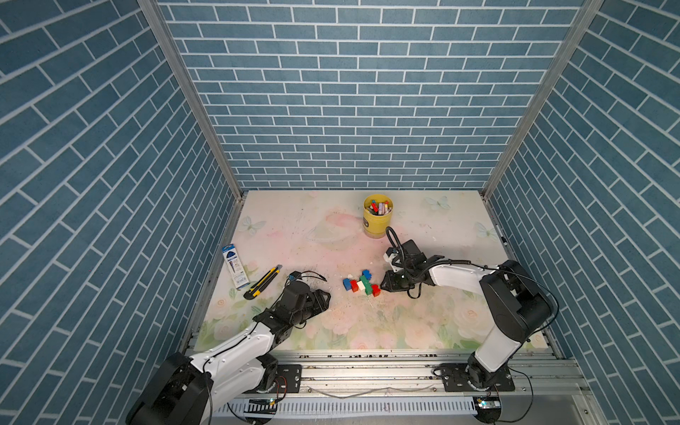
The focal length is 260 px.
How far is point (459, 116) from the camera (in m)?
0.975
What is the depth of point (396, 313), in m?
0.878
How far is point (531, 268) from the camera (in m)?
0.984
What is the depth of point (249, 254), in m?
1.021
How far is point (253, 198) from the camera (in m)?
1.227
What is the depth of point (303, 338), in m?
0.828
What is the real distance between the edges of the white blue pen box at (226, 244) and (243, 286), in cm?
19.7
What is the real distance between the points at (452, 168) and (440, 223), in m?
0.256
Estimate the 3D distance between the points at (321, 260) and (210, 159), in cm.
60.5
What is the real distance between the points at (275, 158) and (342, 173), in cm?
29.5
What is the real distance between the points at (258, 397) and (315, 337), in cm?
21.3
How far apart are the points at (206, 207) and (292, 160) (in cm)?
38.7
